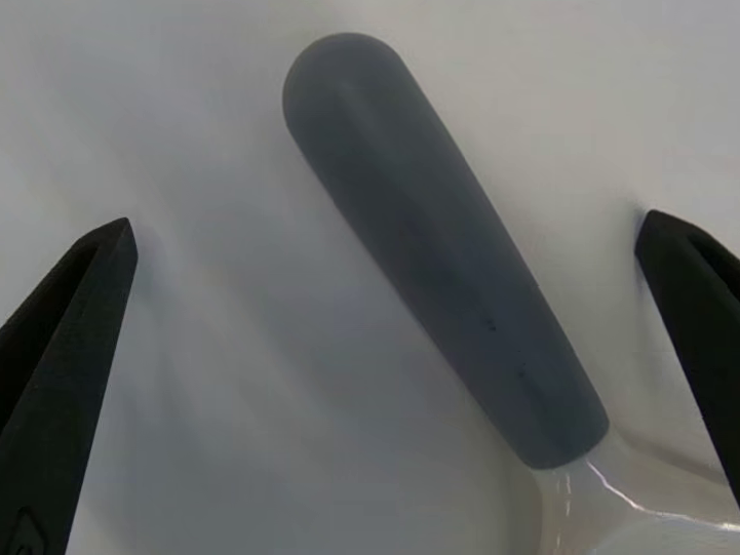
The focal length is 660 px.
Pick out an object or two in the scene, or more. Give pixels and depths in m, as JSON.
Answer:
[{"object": "peeler", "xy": [441, 273], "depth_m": 0.118}]

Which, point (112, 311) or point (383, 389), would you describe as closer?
point (112, 311)

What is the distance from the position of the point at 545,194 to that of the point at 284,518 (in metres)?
0.086

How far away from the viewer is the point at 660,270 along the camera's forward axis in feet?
0.372

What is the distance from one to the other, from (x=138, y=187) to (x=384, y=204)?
55mm

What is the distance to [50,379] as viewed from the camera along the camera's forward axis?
0.081 metres

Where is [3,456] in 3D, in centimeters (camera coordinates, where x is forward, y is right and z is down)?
(7.0, -4.0, 1.9)

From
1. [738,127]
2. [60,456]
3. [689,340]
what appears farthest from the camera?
[738,127]

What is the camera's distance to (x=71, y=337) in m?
0.088

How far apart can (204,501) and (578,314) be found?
8.7 centimetres

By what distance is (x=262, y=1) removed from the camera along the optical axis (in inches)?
5.26

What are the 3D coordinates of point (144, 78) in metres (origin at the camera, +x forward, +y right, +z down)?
(0.135, -0.047, -0.041)

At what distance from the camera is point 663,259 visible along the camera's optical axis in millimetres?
112

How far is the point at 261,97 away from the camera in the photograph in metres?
0.135

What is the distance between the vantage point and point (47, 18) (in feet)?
0.444

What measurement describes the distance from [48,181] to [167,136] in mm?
27

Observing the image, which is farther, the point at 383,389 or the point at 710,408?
the point at 383,389

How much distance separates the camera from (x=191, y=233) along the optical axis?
0.448 ft
